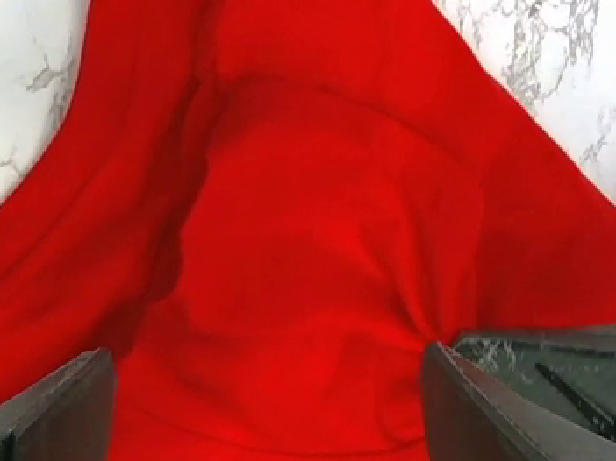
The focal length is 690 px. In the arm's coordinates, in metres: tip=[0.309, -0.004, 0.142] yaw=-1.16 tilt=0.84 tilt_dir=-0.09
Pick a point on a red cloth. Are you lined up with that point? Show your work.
Red cloth: at (286, 190)
Where the gripper would land if lowered vertically: (110, 280)
Error right in the image ≈ 0.067 m
Error up in the image ≈ 0.032 m
Image right, in the arm's axes = (cos(yaw), sin(yaw)) = (cos(-1.16), sin(-1.16)) = (0.399, -0.917)
Image up, in the arm's axes = (-sin(yaw), cos(yaw)) = (0.917, 0.399)
Move = error right × image right + error up × image up = 0.067 × (0.399, -0.917) + 0.032 × (0.917, 0.399) = (0.056, -0.049) m
Target = tip + move = (0.309, -0.004) + (0.056, -0.049) = (0.365, -0.053) m
Distance to move = √(0.056² + (-0.049)²) = 0.074 m
Lined up (within 0.02 m)? 0.074 ≥ 0.02, so no
